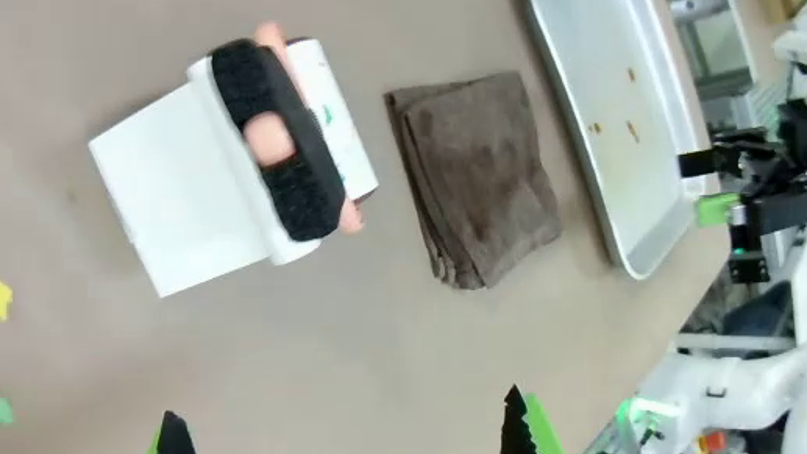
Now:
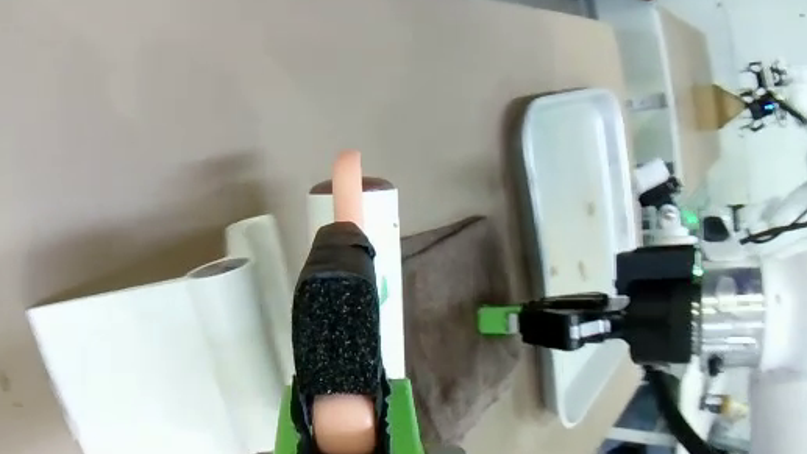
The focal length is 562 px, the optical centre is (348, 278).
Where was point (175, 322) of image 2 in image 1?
[188, 114]
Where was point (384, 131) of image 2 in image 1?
[383, 0]
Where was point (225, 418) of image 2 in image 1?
[233, 185]
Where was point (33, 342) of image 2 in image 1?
[95, 166]
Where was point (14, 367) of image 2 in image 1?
[79, 187]
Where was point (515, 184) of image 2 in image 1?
[534, 45]
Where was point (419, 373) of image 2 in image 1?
[445, 208]
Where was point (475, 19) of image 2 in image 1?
out of view
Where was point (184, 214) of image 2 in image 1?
hidden
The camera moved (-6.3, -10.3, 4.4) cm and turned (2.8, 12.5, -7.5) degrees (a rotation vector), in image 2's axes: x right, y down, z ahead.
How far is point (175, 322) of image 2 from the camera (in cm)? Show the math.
Same point in image 1: (188, 114)
Lens distortion: too large to triangulate
Depth by eye ≈ 21.3 cm
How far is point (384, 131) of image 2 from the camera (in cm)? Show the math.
Same point in image 1: (383, 0)
Lens distortion: too large to triangulate
Depth by eye ≈ 38.7 cm
